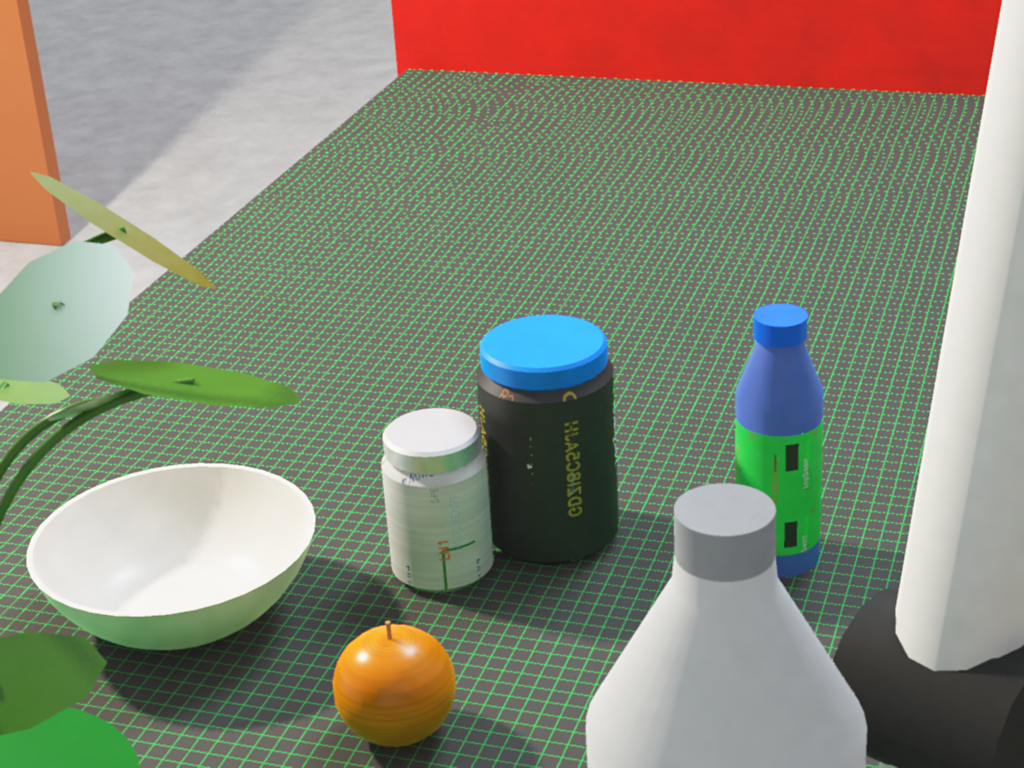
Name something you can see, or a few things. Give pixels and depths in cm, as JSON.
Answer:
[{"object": "bowl", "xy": [173, 553], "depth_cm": 110.3}]

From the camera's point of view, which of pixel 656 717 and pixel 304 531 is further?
pixel 304 531

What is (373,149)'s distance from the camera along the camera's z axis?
1.763 m

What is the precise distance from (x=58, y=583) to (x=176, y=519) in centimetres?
9.2

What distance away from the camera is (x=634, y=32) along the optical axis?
1.889 meters

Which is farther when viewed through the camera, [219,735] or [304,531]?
[304,531]

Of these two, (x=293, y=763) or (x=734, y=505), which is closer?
(x=734, y=505)

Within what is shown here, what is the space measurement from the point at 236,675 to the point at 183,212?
245.4 centimetres

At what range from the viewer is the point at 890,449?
46.76 inches

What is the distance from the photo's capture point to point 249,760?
0.938 metres

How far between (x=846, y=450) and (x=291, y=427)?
37.9 centimetres

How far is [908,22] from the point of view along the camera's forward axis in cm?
179.5

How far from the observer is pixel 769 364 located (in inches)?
39.79

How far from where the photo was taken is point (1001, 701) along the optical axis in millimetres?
725

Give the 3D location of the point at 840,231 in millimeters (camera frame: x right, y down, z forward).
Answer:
(274, -127, 1517)

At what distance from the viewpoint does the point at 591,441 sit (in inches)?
41.40

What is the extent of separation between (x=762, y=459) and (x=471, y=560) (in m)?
0.178

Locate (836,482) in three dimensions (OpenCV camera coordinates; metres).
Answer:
(0.206, 0.063, 1.154)
